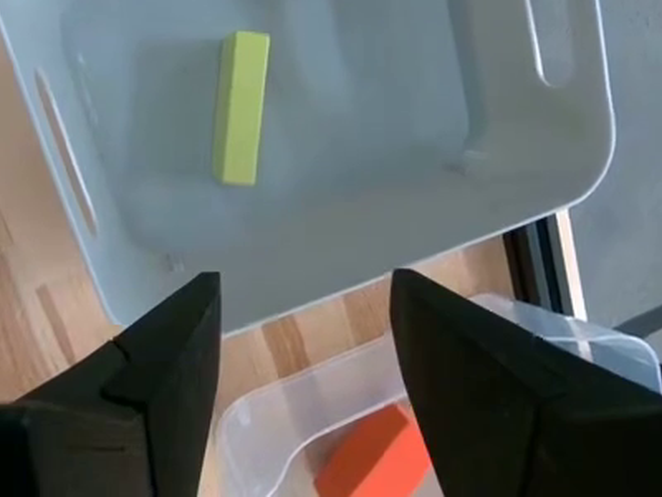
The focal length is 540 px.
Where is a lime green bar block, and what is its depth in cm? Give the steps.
Location: (245, 47)
Endpoints: (231, 184), (247, 31)
Size in the image = √((247 − 231)² + (184 − 31)²) = 154 px
Actual size ≈ 6.2 cm
Depth = focal length × actual size ÷ size in the image = 540 × 6.2 ÷ 154 = 21.7 cm
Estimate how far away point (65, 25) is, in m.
0.224
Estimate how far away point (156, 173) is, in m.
0.245
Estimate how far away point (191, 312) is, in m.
0.085
